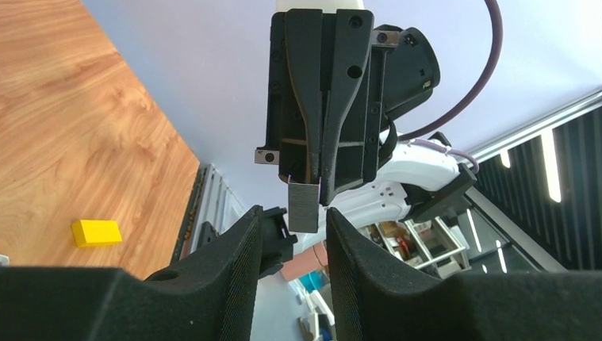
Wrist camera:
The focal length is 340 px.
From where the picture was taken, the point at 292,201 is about 14.4 cm away.
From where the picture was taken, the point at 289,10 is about 19.5 cm away.
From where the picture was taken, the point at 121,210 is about 41.8 cm away.
